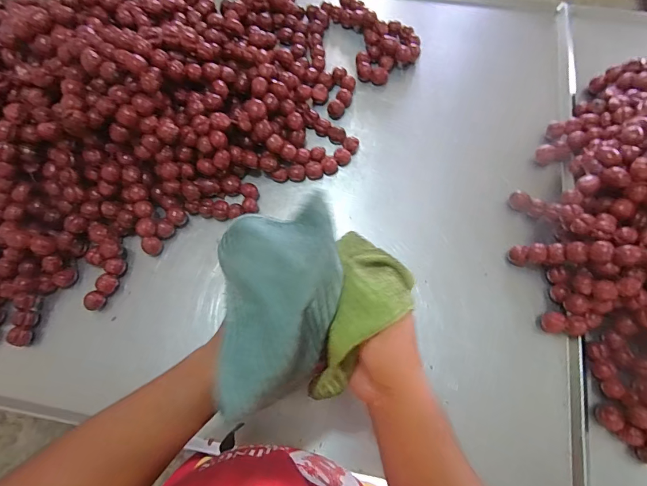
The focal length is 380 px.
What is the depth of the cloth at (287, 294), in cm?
34.3
